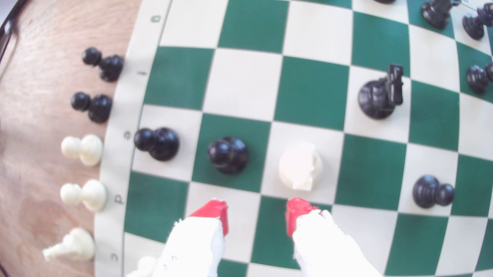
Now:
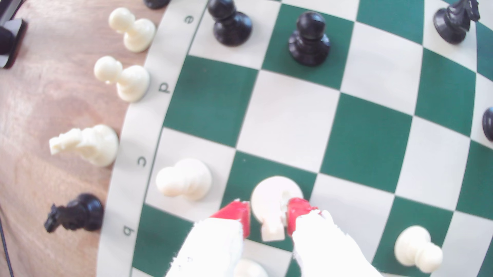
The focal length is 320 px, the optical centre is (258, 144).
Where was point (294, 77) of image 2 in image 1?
[219, 186]
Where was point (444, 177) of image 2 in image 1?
[368, 252]
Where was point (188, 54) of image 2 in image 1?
[131, 169]
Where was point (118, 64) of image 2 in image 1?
[78, 188]
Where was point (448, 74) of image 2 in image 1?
[372, 155]
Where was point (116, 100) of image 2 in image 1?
[85, 207]
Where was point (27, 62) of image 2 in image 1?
[6, 161]
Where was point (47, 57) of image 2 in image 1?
[22, 160]
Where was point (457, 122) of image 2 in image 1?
[382, 201]
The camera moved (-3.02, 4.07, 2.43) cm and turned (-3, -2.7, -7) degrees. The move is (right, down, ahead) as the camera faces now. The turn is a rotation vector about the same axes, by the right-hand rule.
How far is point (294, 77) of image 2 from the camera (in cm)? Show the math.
Same point in image 1: (219, 186)
Lens distortion: small
Corrected for the turn = (219, 186) rotated by (3, 2.7, 7) degrees = (231, 165)
Parallax in y = 165 - 77 = 88 px
Pixels from centre = 165 - 144 = 21 px
Depth = (focal length * move down - pixels from centre * move ahead) / parallax = (320 * 4.07 - 21 * 2.43) / 88 = (1302.4 - 51.03) / 88 = 1251.37 / 88 = 14.2 cm
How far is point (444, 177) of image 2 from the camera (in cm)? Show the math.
Same point in image 1: (368, 252)
Lens distortion: too large to triangulate
Depth ≈ 12.6 cm
